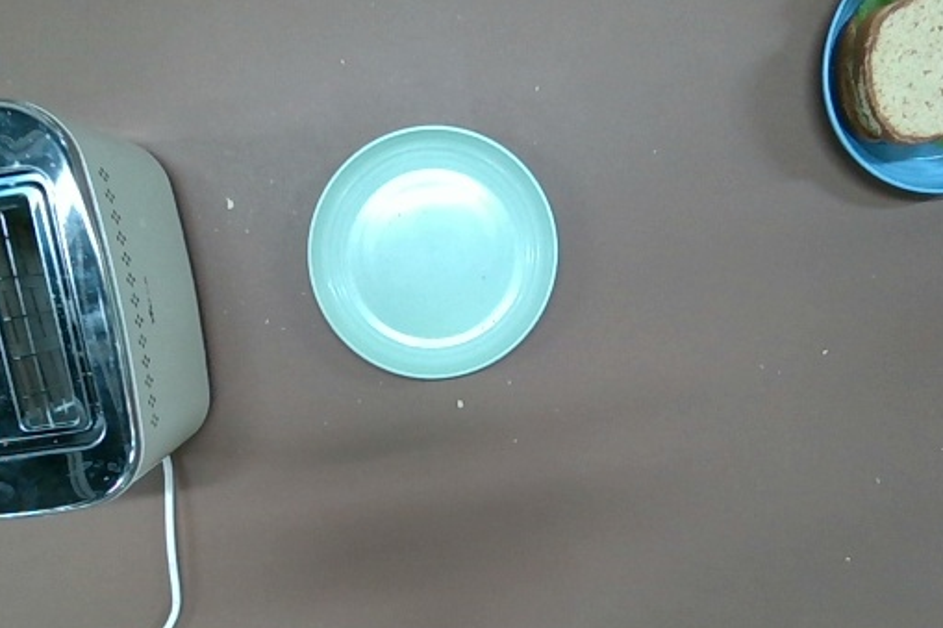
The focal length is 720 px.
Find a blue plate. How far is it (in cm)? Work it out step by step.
Pixel: (432, 243)
Endpoints: (344, 340), (521, 164)
Size in pixels = √((521 − 344)² + (340 − 164)²) = 250 px
Real size ≈ 19.8 cm
Distance = focal length × real size ÷ size in pixels = 720 × 19.8 ÷ 250 = 57.0 cm
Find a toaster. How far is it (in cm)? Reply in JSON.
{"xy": [25, 293], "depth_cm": 44.7}
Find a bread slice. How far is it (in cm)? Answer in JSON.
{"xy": [923, 71], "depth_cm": 51.4}
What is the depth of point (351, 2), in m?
0.56
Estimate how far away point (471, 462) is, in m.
0.63
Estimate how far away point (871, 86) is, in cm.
52.0
